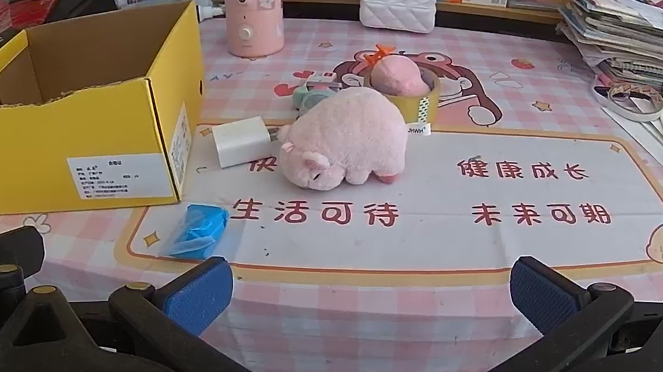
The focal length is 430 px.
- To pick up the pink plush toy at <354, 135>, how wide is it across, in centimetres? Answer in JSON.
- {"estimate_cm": 7.3}
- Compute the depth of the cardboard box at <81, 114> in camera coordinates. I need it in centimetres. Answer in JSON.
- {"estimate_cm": 27.0}
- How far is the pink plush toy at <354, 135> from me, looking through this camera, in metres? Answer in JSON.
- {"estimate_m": 0.333}
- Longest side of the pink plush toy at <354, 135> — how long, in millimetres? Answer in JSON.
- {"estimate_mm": 102}
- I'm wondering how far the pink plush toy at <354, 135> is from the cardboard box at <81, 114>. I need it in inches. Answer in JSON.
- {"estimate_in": 8.4}
